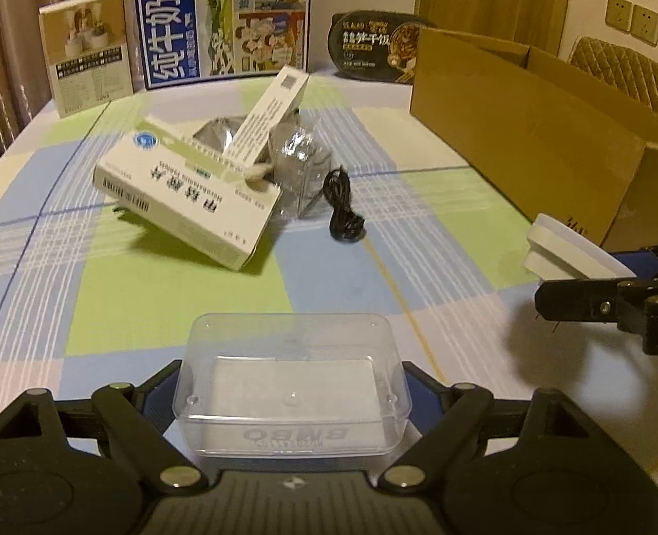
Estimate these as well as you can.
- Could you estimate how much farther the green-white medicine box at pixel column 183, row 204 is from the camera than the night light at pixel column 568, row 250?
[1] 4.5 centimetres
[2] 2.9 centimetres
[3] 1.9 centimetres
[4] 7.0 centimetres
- [4] 7.0 centimetres
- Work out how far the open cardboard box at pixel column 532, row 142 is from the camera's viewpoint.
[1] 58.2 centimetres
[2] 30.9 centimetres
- [2] 30.9 centimetres
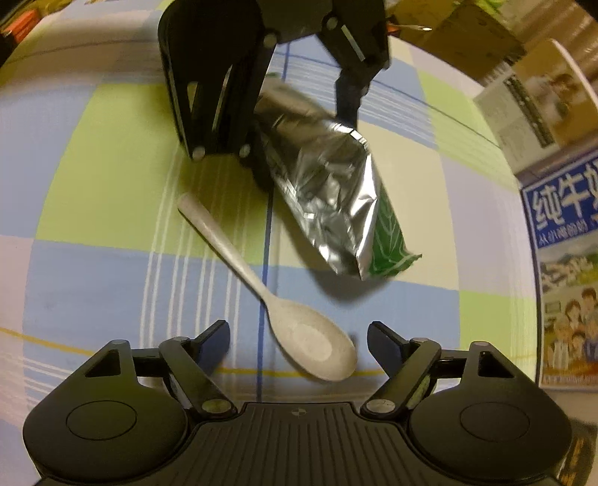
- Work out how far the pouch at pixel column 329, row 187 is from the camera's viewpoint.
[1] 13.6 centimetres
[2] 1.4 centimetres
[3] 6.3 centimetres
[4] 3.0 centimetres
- [1] 13.6 centimetres
